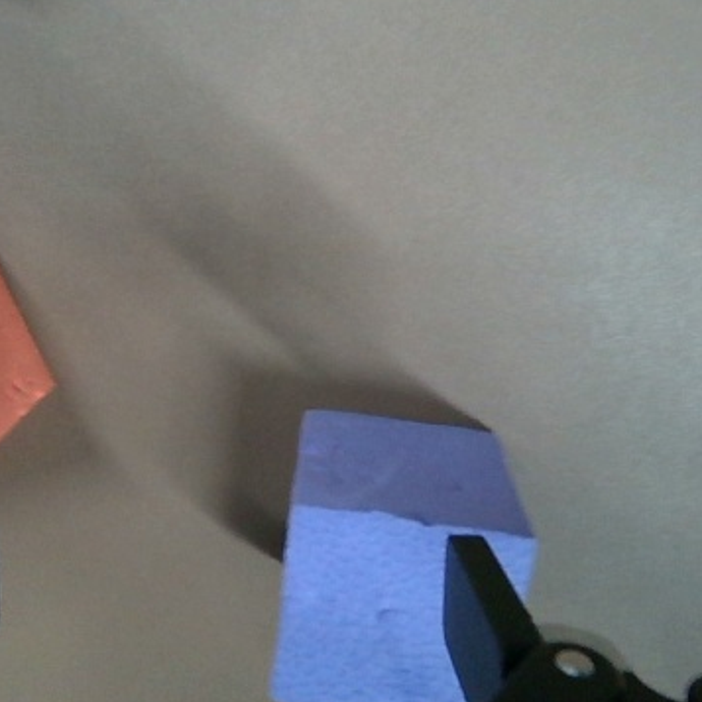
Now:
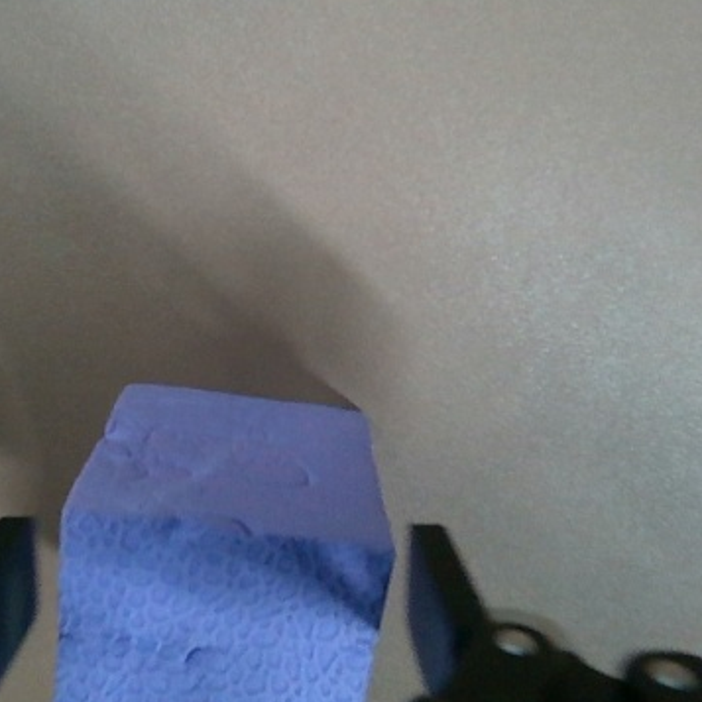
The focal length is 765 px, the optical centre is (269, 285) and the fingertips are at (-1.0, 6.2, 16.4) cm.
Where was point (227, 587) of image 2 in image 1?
[410, 564]
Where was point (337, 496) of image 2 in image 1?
[485, 499]
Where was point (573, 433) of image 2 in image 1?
[670, 451]
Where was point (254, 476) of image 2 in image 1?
[421, 483]
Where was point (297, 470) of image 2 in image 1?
[452, 479]
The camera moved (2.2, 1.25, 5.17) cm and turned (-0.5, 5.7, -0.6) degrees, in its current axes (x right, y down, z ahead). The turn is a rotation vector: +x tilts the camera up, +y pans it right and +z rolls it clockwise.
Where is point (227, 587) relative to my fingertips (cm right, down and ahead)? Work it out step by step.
Same point in image 1: (410, 564)
Lens distortion: small
With the camera's turn undone = (410, 564) rotated by (0.5, -5.7, 0.6) degrees = (329, 554)
Shift in x = 329 − 227 = 102 px
Pixels from centre = 329 − 269 = 60 px
Depth = (focal length × move right − pixels from centre × move ahead) ÷ shift = (765 × 2.2 − 60 × 5.17) ÷ 102 = (1683 − 310.2) ÷ 102 = 1372.8 ÷ 102 = 13.5 cm
Right of the camera = (x − centre x) × depth ÷ focal length = (227 − 269) × 13.5 ÷ 765 = -0.7 cm
Down from the camera = (y − centre y) × depth ÷ focal length = (587 − 285) × 13.5 ÷ 765 = 5.3 cm
Offset = (right, down, depth) − fingertips = (-0.7, 5.3, 13.5) − (-1.0, 6.2, 16.4) = (0.3, -0.9, -2.9) cm
If I closed now, would that point be between the fingertips? maybe
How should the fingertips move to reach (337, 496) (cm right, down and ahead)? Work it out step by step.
Same point in image 1: (485, 499)
Lens distortion: small
With the camera's turn undone = (485, 499) rotated by (0.5, -5.7, 0.6) degrees = (402, 489)
Shift in x = 402 − 337 = 65 px
Pixels from centre = 402 − 269 = 133 px
Depth = (focal length × move right − pixels from centre × move ahead) ÷ shift = (765 × 2.2 − 133 × 5.17) ÷ 65 = (1683 − 687.61) ÷ 65 = 995.39 ÷ 65 = 15.3 cm
Right of the camera = (x − centre x) × depth ÷ focal length = (337 − 269) × 15.3 ÷ 765 = 1.4 cm
Down from the camera = (y − centre y) × depth ÷ focal length = (496 − 285) × 15.3 ÷ 765 = 4.2 cm
Offset = (right, down, depth) − fingertips = (1.4, 4.2, 15.3) − (-1.0, 6.2, 16.4) = (2.4, -2.0, -1.1) cm
If I closed now, would that point be between the fingertips? no
